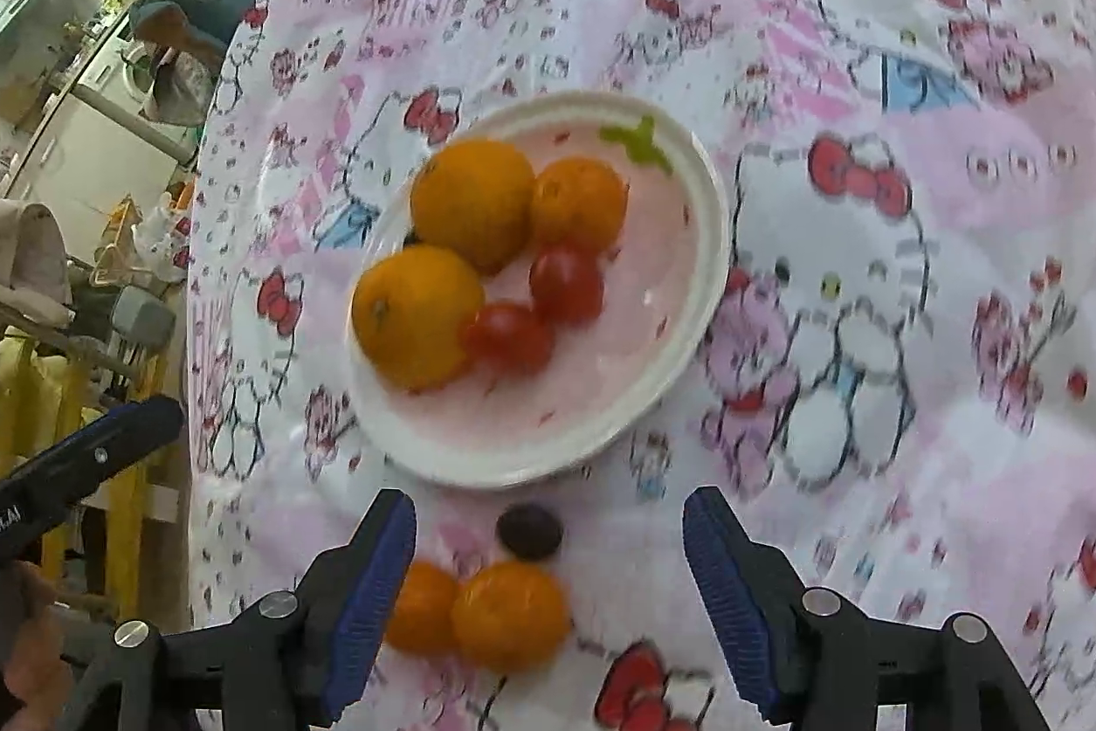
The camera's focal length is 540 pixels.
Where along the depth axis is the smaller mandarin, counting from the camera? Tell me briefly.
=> The smaller mandarin sits 216 millimeters from the camera.
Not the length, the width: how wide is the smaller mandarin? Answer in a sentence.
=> To grasp the smaller mandarin, the gripper must open about 40 millimeters.
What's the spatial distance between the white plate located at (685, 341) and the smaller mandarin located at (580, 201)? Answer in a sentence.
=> The real-world distance between the white plate and the smaller mandarin is approximately 77 millimeters.
